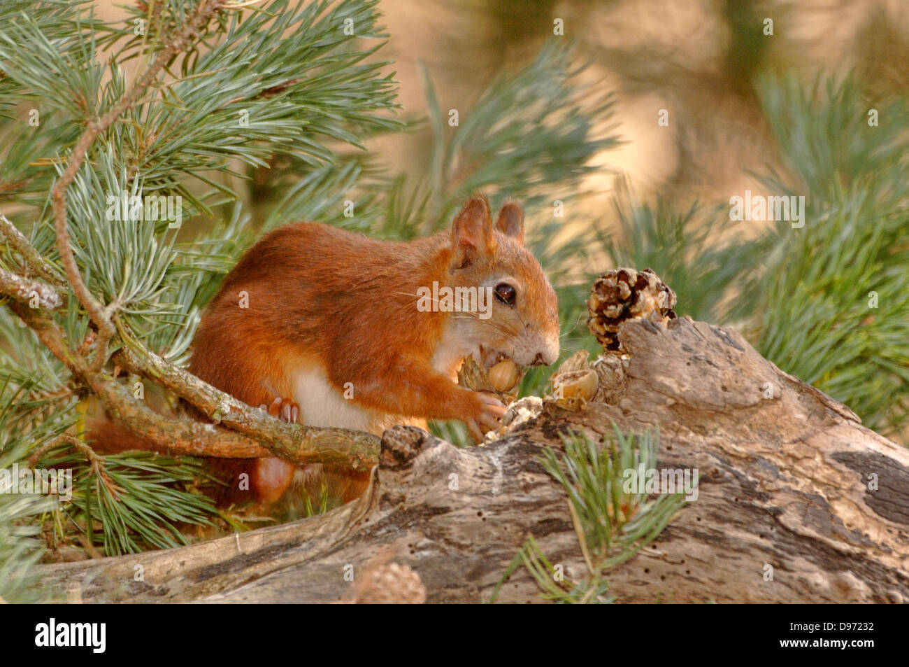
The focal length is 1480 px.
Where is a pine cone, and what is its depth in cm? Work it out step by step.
Position in the image: (626, 303)
Endpoints: (587, 325), (663, 282)
Span in the image = √((663 - 587)² + (325 - 282)²) = 87 px
Real span ≈ 3.8 cm
Depth = focal length × real span / span in the image = 1480 × 3.8 / 87 = 64.6 cm
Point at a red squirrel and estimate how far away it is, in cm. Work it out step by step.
Position in the image: (372, 330)
Endpoints: (194, 374), (549, 284)
Span in the image = √((549 - 194)² + (374 - 284)²) = 366 px
Real span ≈ 19.9 cm
Depth = focal length × real span / span in the image = 1480 × 19.9 / 366 = 80.5 cm
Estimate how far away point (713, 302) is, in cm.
79.8
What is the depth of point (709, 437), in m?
0.60
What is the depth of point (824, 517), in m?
0.59
